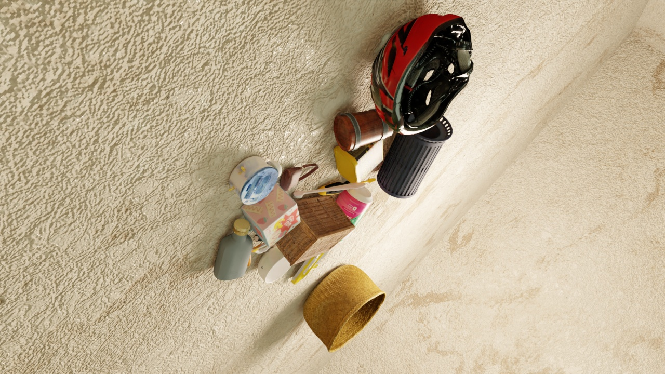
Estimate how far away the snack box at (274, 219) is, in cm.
103.4
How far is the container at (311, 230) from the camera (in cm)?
117.8
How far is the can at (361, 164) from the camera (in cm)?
116.8
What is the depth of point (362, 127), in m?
1.02
